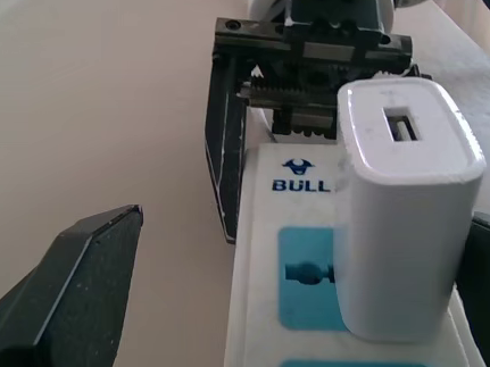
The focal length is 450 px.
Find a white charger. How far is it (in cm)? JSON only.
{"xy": [404, 210], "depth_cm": 8.0}
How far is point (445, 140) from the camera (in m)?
0.083
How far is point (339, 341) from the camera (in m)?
0.096
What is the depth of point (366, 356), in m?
0.093
